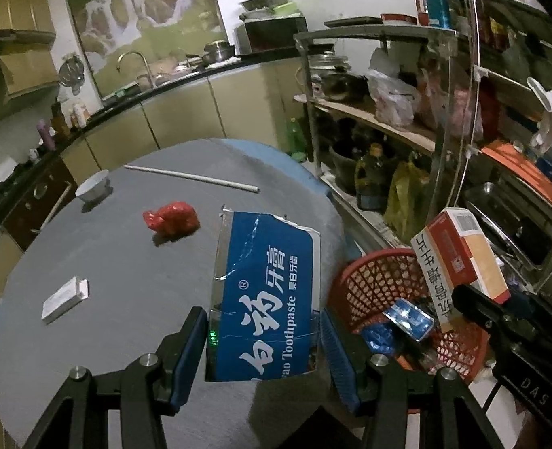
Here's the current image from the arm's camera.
| direct distance the white bowl seen at 94,188–the long white stick seen at 200,179 | 31cm. |
| the white bowl seen at 94,188 depth estimate | 51cm. |
| depth reading for the crumpled red wrapper seen at 171,219 | 35cm. |
| depth reading for the small white flat box seen at 65,299 | 28cm. |
| the medicine box seen at 460,262 z-depth | 13cm. |
| the long white stick seen at 200,179 depth estimate | 49cm. |
| straight-line distance the torn blue toothpaste box seen at 267,291 to the crumpled red wrapper seen at 171,219 | 28cm. |
